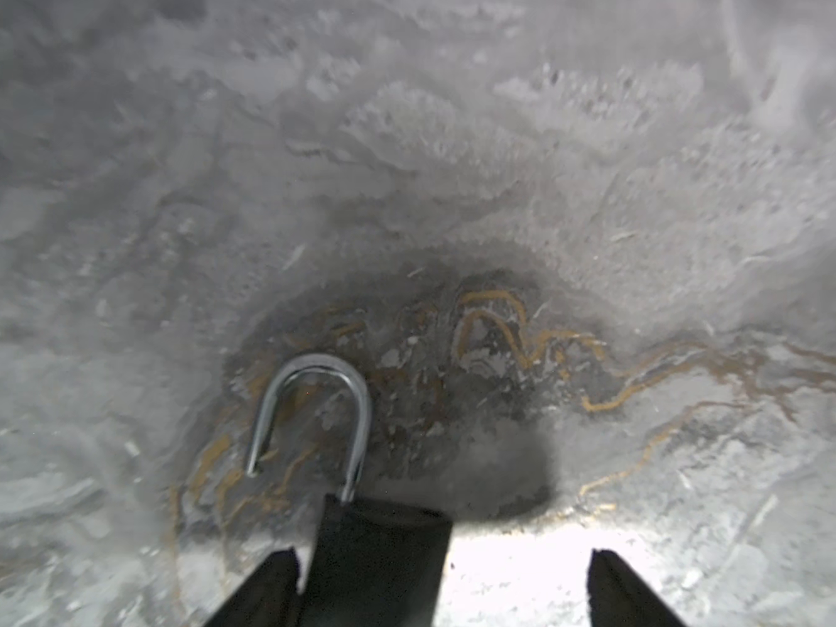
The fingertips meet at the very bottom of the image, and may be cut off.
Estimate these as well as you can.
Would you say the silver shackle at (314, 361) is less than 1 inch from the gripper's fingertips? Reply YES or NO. NO
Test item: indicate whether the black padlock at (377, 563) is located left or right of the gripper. left
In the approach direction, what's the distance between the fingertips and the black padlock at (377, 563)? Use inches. 0.3
